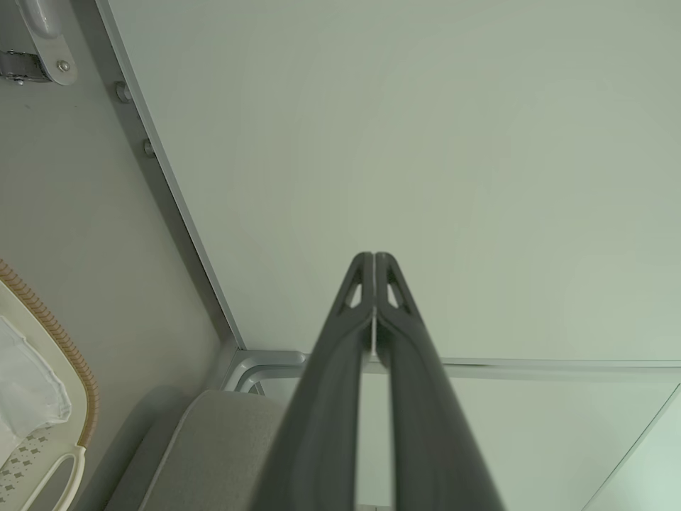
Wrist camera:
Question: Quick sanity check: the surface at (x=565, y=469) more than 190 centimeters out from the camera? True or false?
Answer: False

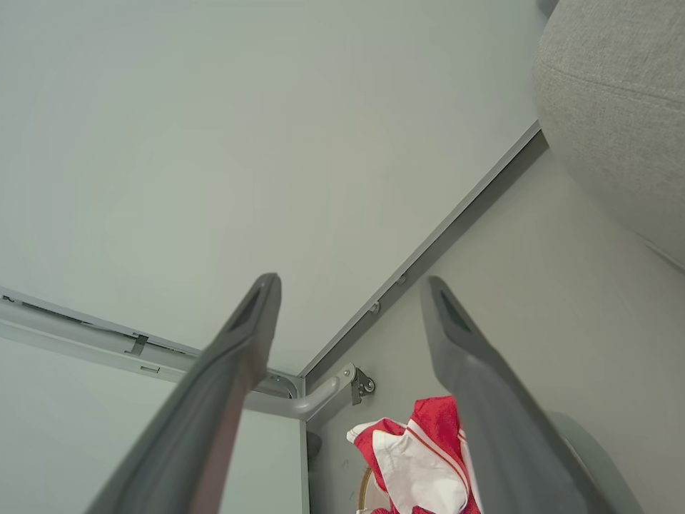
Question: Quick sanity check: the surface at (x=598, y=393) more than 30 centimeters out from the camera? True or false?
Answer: True

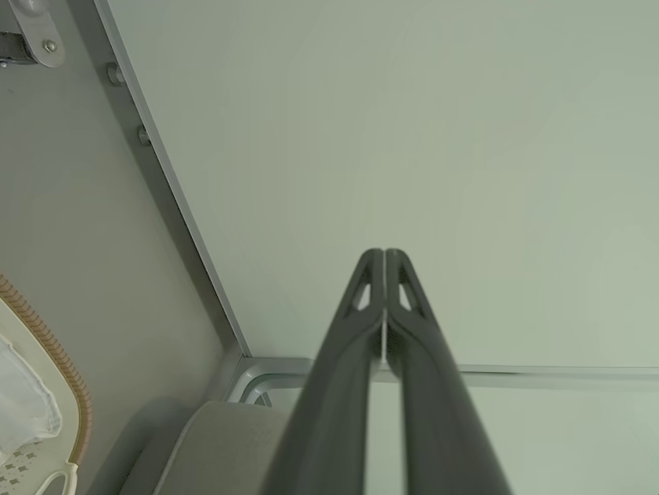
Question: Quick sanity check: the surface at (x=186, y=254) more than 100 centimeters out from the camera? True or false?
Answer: False

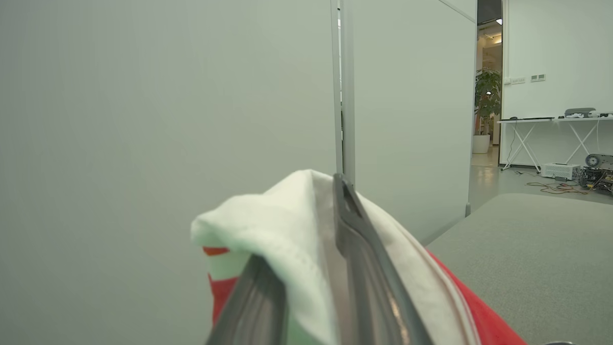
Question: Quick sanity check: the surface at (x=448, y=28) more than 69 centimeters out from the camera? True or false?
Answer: True

